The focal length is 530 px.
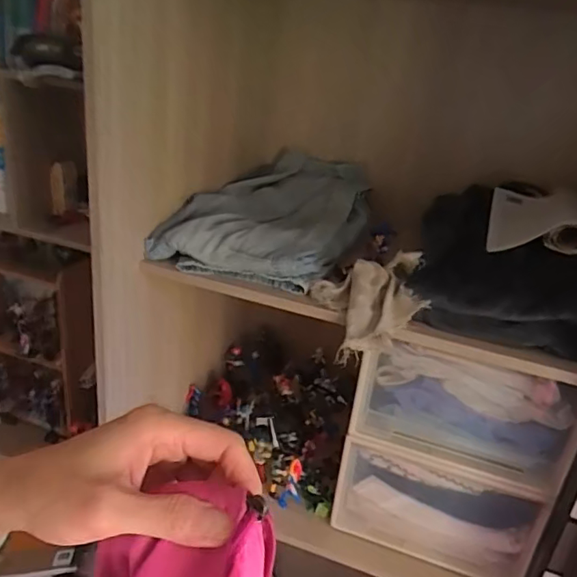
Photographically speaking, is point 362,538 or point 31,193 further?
point 31,193

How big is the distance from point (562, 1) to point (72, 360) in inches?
65.38

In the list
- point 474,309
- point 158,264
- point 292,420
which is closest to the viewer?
point 474,309

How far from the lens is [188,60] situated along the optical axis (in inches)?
27.06

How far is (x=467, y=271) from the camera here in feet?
2.657

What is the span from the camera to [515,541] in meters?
0.905

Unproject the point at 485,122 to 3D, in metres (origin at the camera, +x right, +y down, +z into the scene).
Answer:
(0.521, -0.438, 1.407)

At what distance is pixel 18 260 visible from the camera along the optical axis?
147.1 centimetres

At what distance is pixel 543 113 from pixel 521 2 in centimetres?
41.8

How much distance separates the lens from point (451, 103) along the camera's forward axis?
1.340 m

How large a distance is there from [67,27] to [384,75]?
684mm

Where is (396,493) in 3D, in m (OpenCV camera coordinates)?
(0.191, 0.364, 0.946)

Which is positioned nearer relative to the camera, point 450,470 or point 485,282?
point 485,282

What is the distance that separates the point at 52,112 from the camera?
1136 millimetres

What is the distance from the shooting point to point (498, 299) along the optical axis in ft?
2.413

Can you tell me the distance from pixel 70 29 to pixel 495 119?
103.4 centimetres

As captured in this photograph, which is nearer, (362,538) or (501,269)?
(501,269)

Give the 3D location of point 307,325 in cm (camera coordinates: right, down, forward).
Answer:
(4.9, 9.2, 134.1)

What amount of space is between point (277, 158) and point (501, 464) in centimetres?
76.8

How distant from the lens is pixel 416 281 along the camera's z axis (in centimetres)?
81.0

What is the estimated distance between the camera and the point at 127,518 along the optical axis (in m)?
0.245

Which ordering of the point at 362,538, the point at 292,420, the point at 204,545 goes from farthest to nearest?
the point at 292,420 > the point at 362,538 > the point at 204,545

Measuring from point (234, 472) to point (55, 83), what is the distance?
102.7 cm
